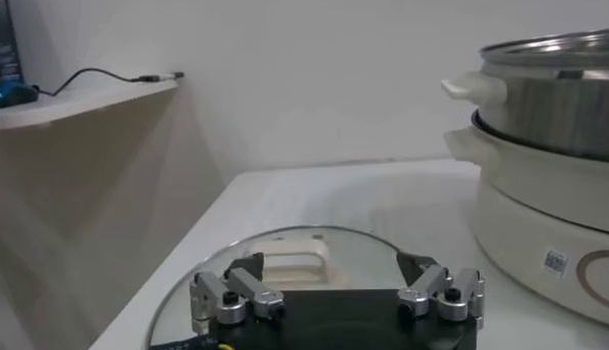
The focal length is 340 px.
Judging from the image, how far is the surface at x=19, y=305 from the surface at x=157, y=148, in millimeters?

748 mm

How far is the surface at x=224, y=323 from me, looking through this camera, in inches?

5.7 in

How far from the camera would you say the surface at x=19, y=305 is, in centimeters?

102.6 cm

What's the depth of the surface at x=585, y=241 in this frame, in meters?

0.243 m

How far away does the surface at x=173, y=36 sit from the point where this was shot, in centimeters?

68.1 cm

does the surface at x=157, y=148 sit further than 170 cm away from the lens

No

